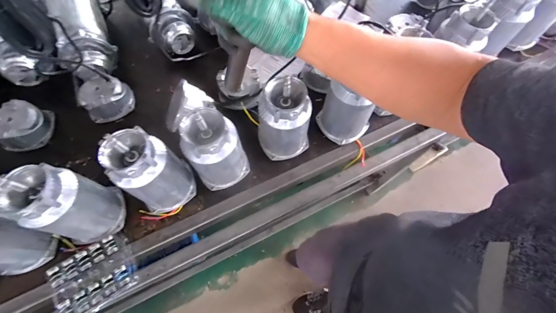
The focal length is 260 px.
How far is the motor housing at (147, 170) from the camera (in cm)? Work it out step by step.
Edge pixels: (105, 135), (184, 204)
Actual span: about 23.5 cm
Span in pixels = sqrt((184 - 105)^2 + (204 - 135)^2) = 105 px
Distance = focal length * actual span / span in pixels = 260 * 23.5 / 105 = 58.2 cm
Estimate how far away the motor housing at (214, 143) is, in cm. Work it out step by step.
Edge pixels: (196, 108), (230, 186)
Actual span: about 19.9 cm
Span in pixels = sqrt((230 - 196)^2 + (186 - 108)^2) = 85 px
Distance = focal length * actual span / span in pixels = 260 * 19.9 / 85 = 60.9 cm
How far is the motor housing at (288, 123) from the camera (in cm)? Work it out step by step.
Edge pixels: (285, 76), (284, 160)
Actual span: about 20.5 cm
Span in pixels = sqrt((285 - 284)^2 + (160 - 76)^2) = 84 px
Distance = focal length * actual span / span in pixels = 260 * 20.5 / 84 = 63.5 cm
